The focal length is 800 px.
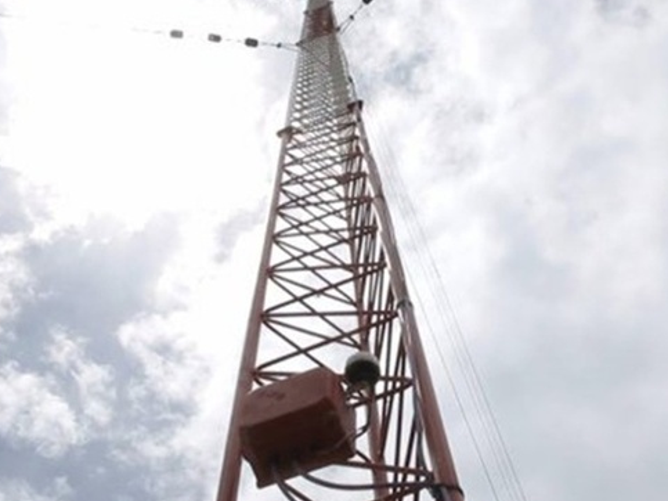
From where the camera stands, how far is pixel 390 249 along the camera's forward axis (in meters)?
11.6

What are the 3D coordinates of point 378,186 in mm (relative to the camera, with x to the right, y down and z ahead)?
(794, -1155, 14411)

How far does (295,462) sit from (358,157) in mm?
10282

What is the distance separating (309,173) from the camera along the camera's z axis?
1667 cm

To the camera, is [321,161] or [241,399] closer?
[241,399]

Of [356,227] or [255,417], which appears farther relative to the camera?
[356,227]

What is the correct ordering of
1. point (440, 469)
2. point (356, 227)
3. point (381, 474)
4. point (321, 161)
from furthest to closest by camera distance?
point (321, 161) → point (356, 227) → point (381, 474) → point (440, 469)

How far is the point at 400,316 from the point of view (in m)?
9.57

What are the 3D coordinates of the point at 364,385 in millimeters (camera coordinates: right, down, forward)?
(289, 1276, 7655)

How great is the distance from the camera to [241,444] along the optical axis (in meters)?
7.41

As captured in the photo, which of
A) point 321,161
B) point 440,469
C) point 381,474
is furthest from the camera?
point 321,161

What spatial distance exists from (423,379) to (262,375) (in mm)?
2526

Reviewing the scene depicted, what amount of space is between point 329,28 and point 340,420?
71.2ft

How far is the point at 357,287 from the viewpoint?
13185 mm

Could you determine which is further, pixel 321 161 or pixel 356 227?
pixel 321 161

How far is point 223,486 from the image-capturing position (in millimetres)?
7632

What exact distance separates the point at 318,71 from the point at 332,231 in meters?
10.2

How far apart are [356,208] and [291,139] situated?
168 inches

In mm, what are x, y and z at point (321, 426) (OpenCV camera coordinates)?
(-109, 1566, 7216)

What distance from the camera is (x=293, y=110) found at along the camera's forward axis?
825 inches

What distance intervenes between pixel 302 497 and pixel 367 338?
3745mm

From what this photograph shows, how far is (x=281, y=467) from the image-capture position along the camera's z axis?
294 inches

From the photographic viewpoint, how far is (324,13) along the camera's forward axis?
28187 millimetres
